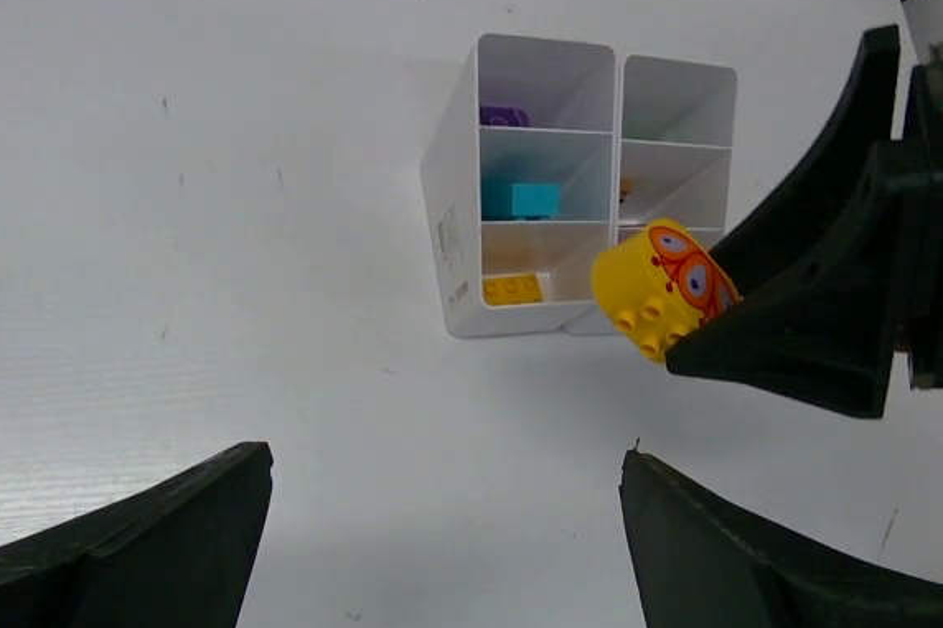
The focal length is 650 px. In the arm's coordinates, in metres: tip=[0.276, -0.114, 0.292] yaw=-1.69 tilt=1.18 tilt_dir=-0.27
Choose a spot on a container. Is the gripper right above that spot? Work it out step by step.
Container: pixel (452, 236)
Going straight down, the gripper lands at: (300, 529)
Offset right in the image ≈ 0.078 m
Offset up in the image ≈ 0.191 m
Image right, in the arm's axes = (cos(yaw), sin(yaw)) = (cos(-1.69), sin(-1.69)) = (-0.119, -0.993)
Image up, in the arm's axes = (-sin(yaw), cos(yaw)) = (0.993, -0.119)
Move = offset right × image right + offset up × image up = 0.078 × (-0.119, -0.993) + 0.191 × (0.993, -0.119) = (0.180, -0.100) m
Goal = tip + move = (0.276, -0.114) + (0.180, -0.100) = (0.456, -0.214) m
Length of the move = √(0.180² + (-0.100)²) = 0.206 m
Lined up (within 0.02 m)? 0.206 ≥ 0.02, so no
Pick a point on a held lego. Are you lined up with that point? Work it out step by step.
Held lego: pixel (663, 285)
Going straight down, the gripper lands at: (300, 529)
Offset right in the image ≈ 0.109 m
Offset up in the image ≈ 0.086 m
Image right, in the arm's axes = (cos(yaw), sin(yaw)) = (cos(-1.69), sin(-1.69)) = (-0.119, -0.993)
Image up, in the arm's axes = (-sin(yaw), cos(yaw)) = (0.993, -0.119)
Move = offset right × image right + offset up × image up = 0.109 × (-0.119, -0.993) + 0.086 × (0.993, -0.119) = (0.072, -0.118) m
Goal = tip + move = (0.276, -0.114) + (0.072, -0.118) = (0.348, -0.232) m
Length of the move = √(0.072² + (-0.118)²) = 0.138 m
Lined up (within 0.02 m)? 0.138 ≥ 0.02, so no
